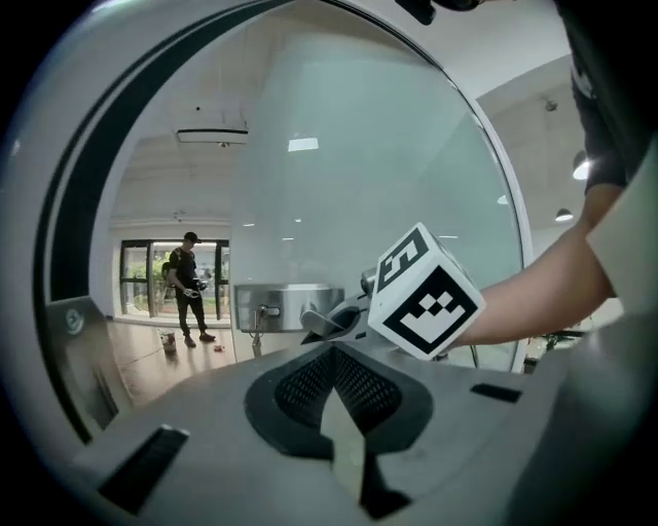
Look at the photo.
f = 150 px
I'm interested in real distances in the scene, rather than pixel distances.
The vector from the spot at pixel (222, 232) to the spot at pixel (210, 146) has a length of 1.77 m.
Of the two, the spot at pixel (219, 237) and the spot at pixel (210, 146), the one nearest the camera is the spot at pixel (210, 146).
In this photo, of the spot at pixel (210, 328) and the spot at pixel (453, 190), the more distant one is the spot at pixel (210, 328).
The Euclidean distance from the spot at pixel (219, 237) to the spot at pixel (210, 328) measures 1.93 m.
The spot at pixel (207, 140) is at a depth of 1.45 m.
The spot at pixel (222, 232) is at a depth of 2.93 m.
